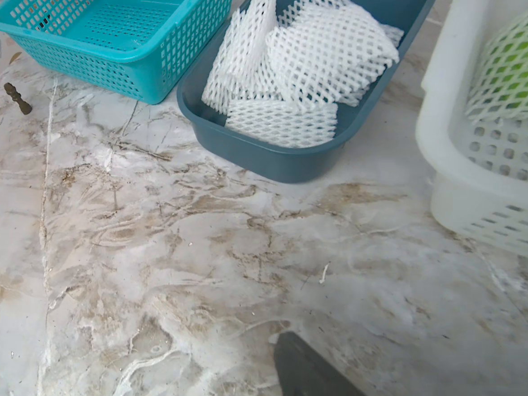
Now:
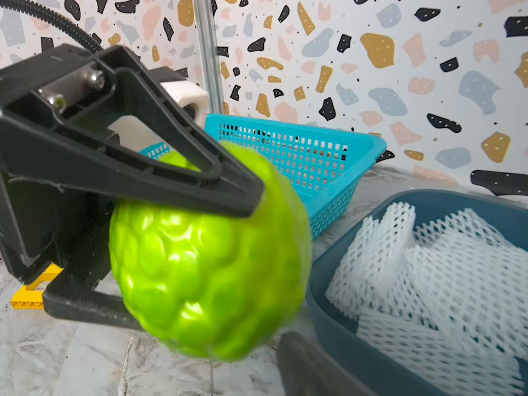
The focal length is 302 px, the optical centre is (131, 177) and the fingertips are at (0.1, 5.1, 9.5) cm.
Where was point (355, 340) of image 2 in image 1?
[221, 130]
